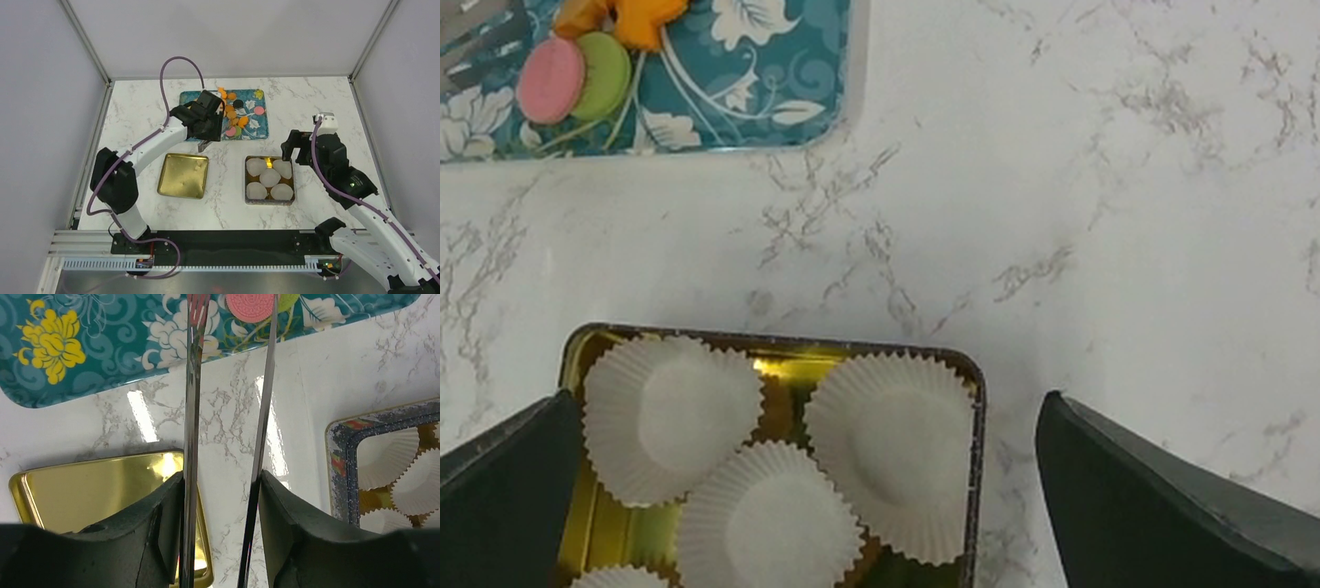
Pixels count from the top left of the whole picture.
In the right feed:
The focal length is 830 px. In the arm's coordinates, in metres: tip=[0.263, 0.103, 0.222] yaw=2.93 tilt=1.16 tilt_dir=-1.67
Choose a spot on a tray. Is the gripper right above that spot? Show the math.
Tray: pixel (776, 49)
Going straight down, the gripper lands at: (924, 485)
Gap right in the image ≈ -0.064 m
Gap up in the image ≈ 0.212 m
Image right, in the arm's axes = (cos(yaw), sin(yaw)) = (cos(2.93), sin(2.93)) = (-0.978, 0.210)
Image up, in the arm's axes = (-sin(yaw), cos(yaw)) = (-0.210, -0.978)
Move = gap right × image right + gap up × image up = -0.064 × (-0.978, 0.210) + 0.212 × (-0.210, -0.978) = (0.018, -0.221) m
Goal = tip + move = (0.263, 0.103) + (0.018, -0.221) = (0.281, -0.118) m
Length of the move = √(0.018² + (-0.221)²) = 0.222 m
Lined up (within 0.02 m)? 0.222 ≥ 0.02, so no
